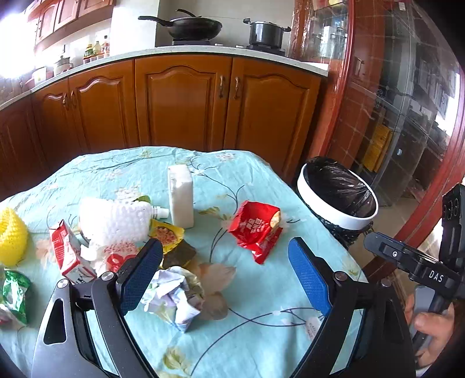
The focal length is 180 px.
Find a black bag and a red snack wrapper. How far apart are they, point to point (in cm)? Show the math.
Black bag: at (338, 193), depth: about 40.1 cm
Red snack wrapper: at (256, 228), depth: about 22.7 cm
Gap across the image: about 26.3 cm
Depth gap = 40.1 - 22.7 = 17.4 cm
Straight-line distance = sqrt(gap across the image^2 + depth gap^2) = sqrt(26.3^2 + 17.4^2) = 31.5 cm
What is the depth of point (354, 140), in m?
0.568
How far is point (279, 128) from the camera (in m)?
0.851
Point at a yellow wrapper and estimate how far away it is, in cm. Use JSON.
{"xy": [165, 235], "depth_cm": 20.3}
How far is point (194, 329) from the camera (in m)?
0.145
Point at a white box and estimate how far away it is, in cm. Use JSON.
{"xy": [180, 198], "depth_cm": 21.4}
